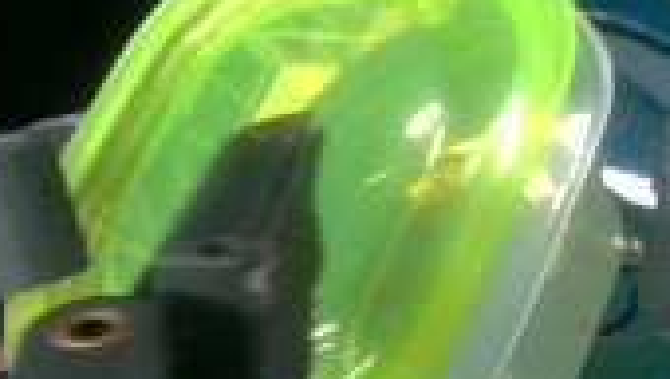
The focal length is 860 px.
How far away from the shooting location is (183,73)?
18.2cm

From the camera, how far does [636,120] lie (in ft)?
0.553

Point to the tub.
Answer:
[396,128]

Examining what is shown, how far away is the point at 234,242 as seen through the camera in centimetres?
7.4

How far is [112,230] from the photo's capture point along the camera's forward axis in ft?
0.622

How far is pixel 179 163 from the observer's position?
183 millimetres

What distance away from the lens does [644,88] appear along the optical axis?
0.171m

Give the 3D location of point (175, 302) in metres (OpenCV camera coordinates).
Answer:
(-0.013, 0.009, 0.073)

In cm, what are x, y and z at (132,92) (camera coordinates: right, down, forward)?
(-4.3, -2.1, 18.5)

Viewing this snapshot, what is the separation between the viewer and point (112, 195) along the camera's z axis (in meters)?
0.191

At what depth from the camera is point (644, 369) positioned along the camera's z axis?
14.1 centimetres
